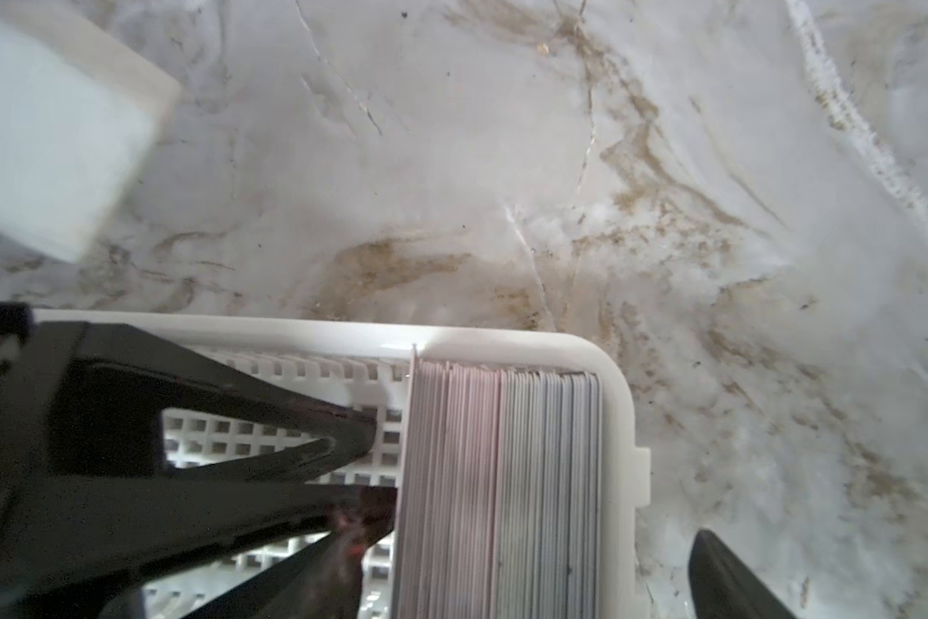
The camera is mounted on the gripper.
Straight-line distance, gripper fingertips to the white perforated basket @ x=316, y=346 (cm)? About 8.5cm
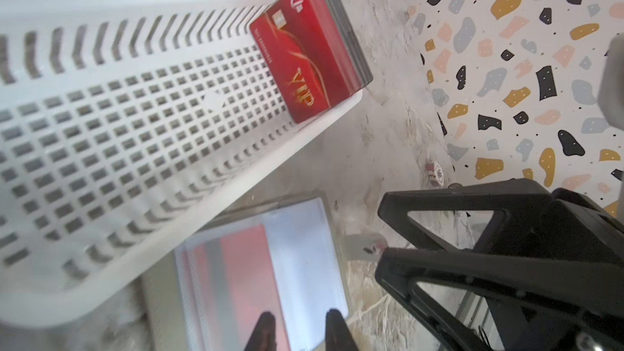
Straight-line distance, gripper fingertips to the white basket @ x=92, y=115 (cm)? About 13.6cm
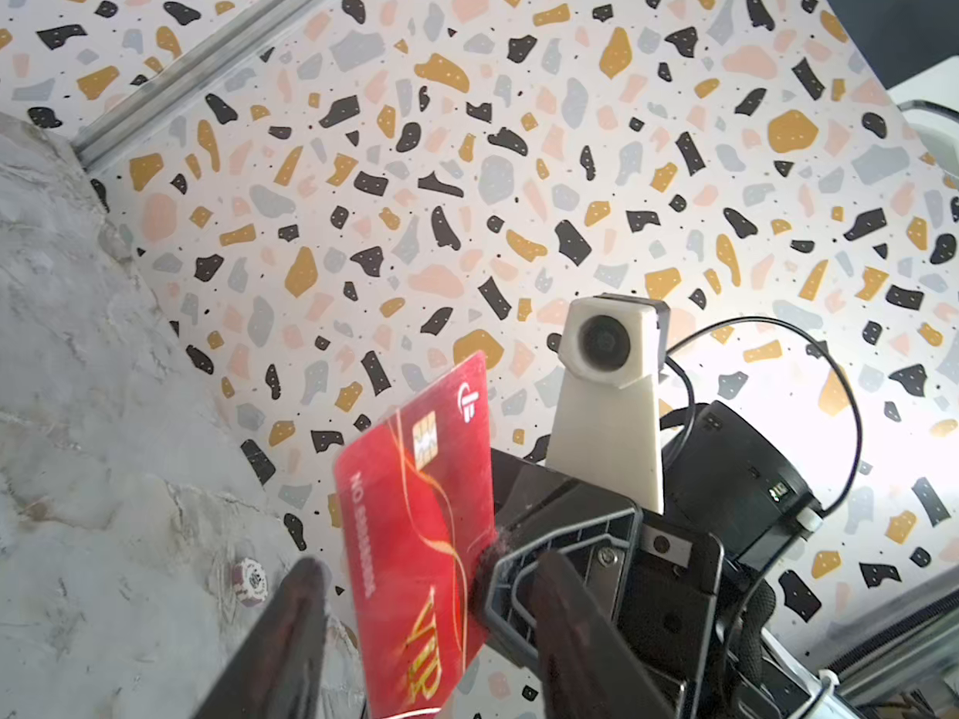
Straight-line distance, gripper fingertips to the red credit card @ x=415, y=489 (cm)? About 2.3cm
